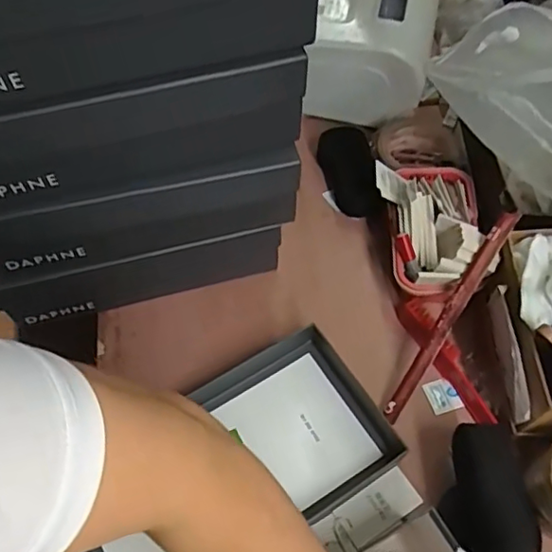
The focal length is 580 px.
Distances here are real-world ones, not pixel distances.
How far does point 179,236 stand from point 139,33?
21.5 cm

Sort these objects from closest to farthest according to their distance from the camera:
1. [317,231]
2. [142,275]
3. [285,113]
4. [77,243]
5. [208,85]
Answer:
[208,85] → [285,113] → [77,243] → [142,275] → [317,231]

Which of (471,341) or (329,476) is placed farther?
(471,341)

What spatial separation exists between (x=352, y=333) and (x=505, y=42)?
0.343m

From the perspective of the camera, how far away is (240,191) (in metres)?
0.535

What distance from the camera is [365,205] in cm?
73.4

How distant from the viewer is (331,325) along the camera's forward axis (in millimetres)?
684

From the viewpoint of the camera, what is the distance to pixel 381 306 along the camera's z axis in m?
0.683

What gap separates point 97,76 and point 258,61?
119mm

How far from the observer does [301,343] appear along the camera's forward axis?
625mm

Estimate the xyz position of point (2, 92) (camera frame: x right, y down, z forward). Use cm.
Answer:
(-18.5, -12.4, 40.4)

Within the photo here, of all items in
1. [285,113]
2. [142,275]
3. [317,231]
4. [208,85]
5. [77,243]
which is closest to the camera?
[208,85]

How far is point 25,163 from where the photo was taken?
448mm

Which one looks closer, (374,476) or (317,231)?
(374,476)

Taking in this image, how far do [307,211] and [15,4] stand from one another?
1.380 feet

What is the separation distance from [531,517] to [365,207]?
15.39 inches

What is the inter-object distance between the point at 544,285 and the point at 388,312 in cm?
17.8

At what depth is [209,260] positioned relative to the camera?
0.633m

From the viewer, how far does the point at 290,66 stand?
1.489ft

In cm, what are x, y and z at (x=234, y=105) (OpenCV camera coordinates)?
(-3.3, -13.4, 46.6)

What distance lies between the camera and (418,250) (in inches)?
25.00

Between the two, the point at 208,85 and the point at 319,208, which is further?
the point at 319,208

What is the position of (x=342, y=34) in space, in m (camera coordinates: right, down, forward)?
(0.078, -0.284, 0.701)
